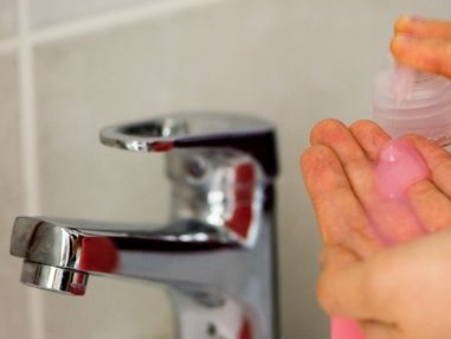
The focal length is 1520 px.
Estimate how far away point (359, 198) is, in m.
0.626
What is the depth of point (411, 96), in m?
0.659
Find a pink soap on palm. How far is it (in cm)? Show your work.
Location: (399, 168)
Endpoints: (390, 198), (407, 141)
Span in pixels = √((407 − 390)² + (198 − 141)²) = 59 px
Actual span ≈ 2.5 cm
Distance from the camera = focal length × actual span / span in pixels = 1520 × 2.5 / 59 = 64.4 cm
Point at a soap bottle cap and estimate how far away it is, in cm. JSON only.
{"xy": [417, 104], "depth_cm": 65.8}
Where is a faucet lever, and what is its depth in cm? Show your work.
Location: (197, 136)
Endpoints: (102, 129), (275, 141)
Span in pixels = √((275 − 102)² + (141 − 129)²) = 173 px
Actual span ≈ 8.1 cm
Distance from the camera = focal length × actual span / span in pixels = 1520 × 8.1 / 173 = 71.2 cm
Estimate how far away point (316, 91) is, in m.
0.821
